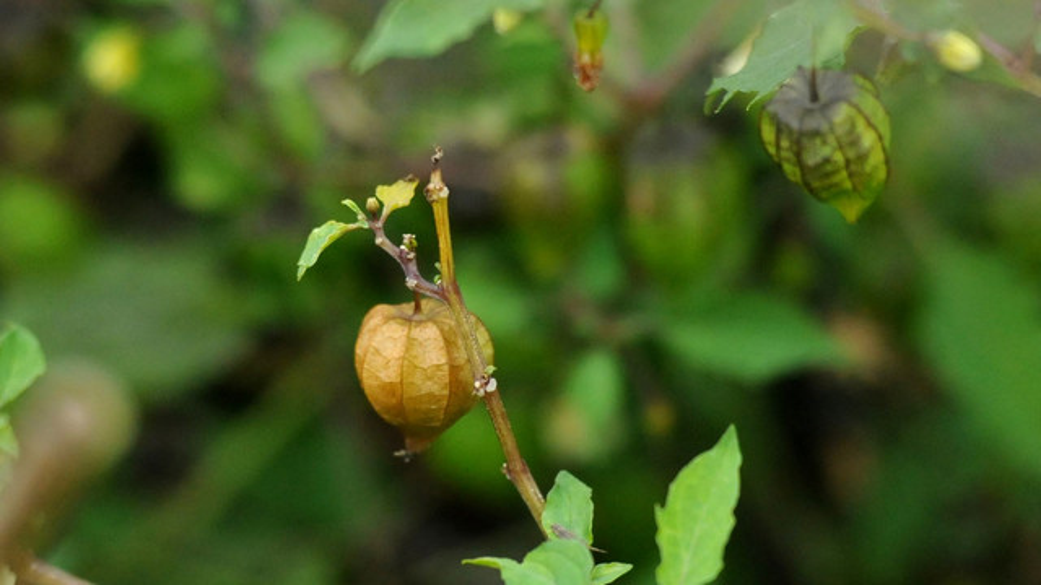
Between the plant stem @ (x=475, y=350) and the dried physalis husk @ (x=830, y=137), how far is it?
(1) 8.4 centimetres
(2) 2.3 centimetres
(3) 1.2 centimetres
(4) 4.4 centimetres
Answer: (1)
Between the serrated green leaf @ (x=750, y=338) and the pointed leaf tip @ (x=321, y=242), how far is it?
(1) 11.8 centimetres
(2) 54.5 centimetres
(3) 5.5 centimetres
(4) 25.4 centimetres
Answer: (4)
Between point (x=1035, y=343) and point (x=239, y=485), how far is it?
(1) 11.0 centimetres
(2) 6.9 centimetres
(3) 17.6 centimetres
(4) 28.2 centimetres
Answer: (4)
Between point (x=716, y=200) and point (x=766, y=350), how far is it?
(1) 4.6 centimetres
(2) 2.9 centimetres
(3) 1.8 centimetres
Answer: (1)
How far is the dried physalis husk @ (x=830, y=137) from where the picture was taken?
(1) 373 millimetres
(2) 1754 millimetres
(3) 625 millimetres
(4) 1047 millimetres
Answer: (1)
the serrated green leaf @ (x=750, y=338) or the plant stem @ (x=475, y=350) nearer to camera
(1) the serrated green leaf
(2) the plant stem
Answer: (2)
